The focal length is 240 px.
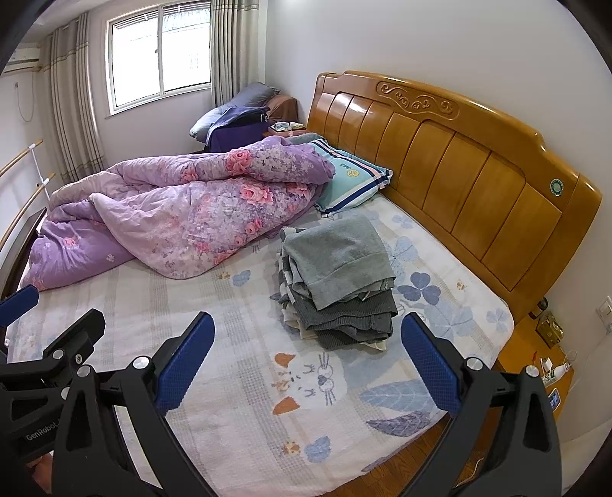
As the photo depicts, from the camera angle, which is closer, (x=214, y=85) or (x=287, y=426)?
(x=287, y=426)

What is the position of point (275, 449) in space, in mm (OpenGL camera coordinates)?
(-71, -462, -415)

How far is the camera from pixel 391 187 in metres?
1.10

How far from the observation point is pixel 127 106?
1882 mm

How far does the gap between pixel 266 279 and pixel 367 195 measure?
0.62 m

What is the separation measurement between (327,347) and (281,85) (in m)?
2.59

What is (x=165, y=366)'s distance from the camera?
7.7cm

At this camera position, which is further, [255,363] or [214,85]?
[214,85]

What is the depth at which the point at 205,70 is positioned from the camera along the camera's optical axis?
7.007 ft

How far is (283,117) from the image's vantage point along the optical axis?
6.569ft

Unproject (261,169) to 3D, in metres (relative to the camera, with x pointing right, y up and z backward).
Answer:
(-0.167, 0.315, -0.847)

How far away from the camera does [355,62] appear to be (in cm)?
116.4

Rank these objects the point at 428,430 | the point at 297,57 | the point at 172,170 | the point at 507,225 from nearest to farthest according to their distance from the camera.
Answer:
the point at 428,430 → the point at 507,225 → the point at 172,170 → the point at 297,57

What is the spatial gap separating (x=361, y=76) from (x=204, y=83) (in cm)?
223.7

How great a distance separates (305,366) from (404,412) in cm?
30.1

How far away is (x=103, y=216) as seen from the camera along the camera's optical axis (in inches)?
29.18

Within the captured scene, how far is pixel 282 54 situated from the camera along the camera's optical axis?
187.9 cm
